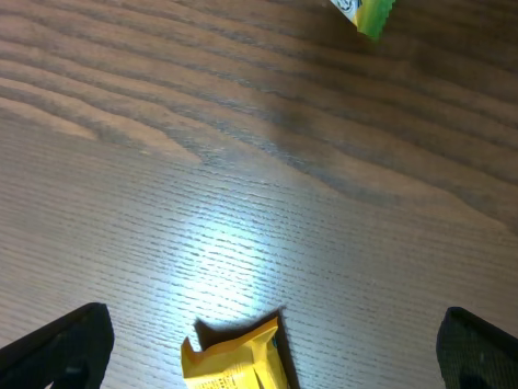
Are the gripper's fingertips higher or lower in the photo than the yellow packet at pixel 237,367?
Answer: In the photo, the gripper's fingertips appear higher than the yellow packet at pixel 237,367.
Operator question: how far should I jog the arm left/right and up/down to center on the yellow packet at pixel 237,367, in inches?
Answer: Roughly 0.7 inches left and 3.4 inches down.
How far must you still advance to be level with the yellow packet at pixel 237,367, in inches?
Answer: 2.2 inches or so.
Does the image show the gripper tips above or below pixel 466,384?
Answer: The gripper tips appear above pixel 466,384 in the image.
